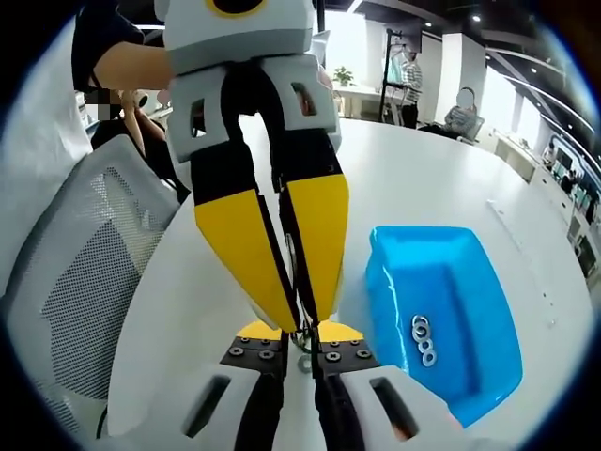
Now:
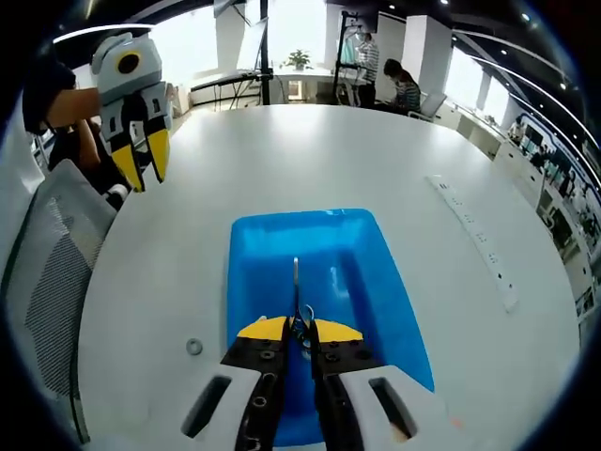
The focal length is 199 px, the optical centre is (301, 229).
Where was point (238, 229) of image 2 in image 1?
[378, 238]
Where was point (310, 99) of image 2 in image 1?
[354, 116]
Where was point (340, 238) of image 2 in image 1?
[444, 254]
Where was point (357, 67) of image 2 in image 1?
[403, 87]
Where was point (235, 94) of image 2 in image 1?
hidden
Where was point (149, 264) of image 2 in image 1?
hidden
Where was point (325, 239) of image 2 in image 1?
[434, 254]
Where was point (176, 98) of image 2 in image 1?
hidden
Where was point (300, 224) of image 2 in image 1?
[423, 238]
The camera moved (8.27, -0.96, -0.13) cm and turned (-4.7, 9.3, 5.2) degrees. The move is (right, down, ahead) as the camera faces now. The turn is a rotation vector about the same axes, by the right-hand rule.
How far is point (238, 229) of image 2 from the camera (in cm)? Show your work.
In image 1: (378, 238)
Lens distortion: small
Without the rotation = (378, 238) rotated by (4.7, -9.3, -5.2) degrees = (343, 216)
Parallax in x = 343 - 238 = 105 px
Pixels from centre = 343 - 301 = 42 px
Depth = (focal length * move right - pixels from centre * move ahead) / parallax = (199 * 8.27 - 42 * (-0.13)) / 105 = (1645.73 - (-5.46)) / 105 = 1651.19 / 105 = 15.7 cm
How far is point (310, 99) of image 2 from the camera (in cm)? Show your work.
In image 1: (354, 116)
Lens distortion: too large to triangulate
Estimated depth: about 247.9 cm
